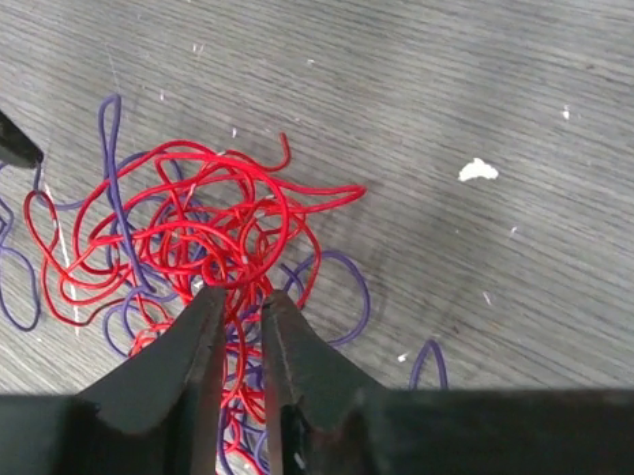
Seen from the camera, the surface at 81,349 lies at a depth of 25.1 cm.
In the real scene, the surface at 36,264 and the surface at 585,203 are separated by 22.0 cm, point to point.
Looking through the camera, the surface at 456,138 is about 17.8 cm away.
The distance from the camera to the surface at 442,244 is 18.3 cm.
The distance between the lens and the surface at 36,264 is 25.6 cm.
